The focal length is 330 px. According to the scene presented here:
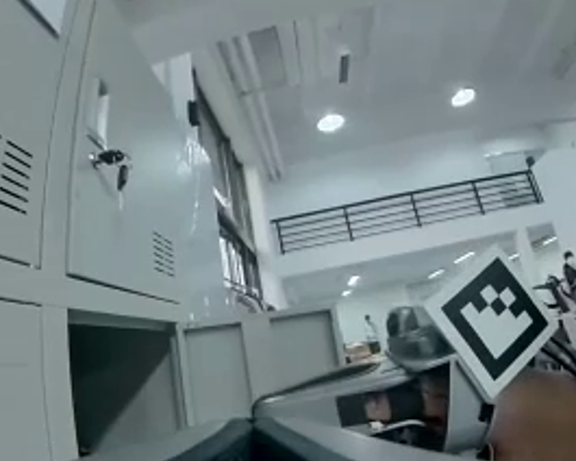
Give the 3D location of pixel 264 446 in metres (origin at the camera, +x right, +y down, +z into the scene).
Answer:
(-0.006, 0.065, 0.086)

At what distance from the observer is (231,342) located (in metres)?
0.49

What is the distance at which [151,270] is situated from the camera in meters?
0.43

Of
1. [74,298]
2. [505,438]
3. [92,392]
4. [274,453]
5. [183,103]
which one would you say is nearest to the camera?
[274,453]

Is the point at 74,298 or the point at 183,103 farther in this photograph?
the point at 183,103

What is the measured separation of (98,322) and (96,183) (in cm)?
16.0

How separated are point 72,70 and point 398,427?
18.45 inches

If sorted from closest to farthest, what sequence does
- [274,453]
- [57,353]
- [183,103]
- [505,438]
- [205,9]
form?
[274,453]
[505,438]
[57,353]
[205,9]
[183,103]

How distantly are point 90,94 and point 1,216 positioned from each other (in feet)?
0.74

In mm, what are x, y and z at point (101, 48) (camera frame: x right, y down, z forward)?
(-259, -269, 398)

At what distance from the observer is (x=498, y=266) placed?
18.2cm

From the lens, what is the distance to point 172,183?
0.59 m

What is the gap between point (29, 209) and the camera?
0.23 meters

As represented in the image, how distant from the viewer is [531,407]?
0.517ft

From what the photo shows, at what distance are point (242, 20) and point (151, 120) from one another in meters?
1.12

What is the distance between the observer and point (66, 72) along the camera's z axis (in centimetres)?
30.9

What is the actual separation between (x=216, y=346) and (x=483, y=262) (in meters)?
0.41

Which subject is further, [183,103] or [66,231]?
[183,103]

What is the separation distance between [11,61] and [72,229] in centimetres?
17.3

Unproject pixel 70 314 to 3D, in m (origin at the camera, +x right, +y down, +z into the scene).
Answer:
(-0.203, 0.077, 0.260)

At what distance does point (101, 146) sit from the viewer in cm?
35.7

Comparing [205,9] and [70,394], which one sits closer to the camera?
[70,394]

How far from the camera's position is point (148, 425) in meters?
0.47
